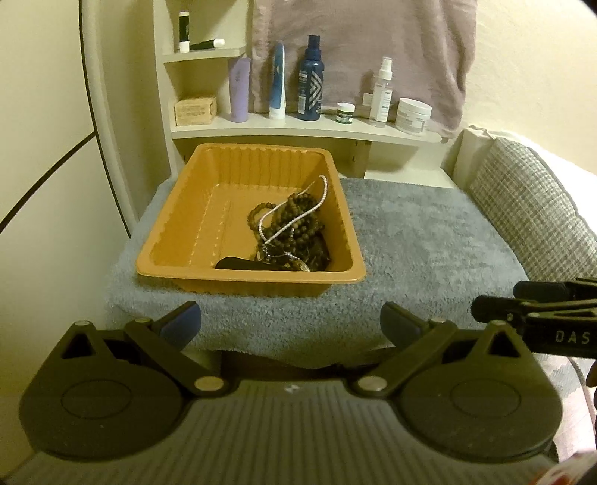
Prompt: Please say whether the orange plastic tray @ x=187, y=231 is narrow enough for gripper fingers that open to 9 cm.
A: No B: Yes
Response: A

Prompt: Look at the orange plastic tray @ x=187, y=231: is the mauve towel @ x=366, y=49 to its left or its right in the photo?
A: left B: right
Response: B

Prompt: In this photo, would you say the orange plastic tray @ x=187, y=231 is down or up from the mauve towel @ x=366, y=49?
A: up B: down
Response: B

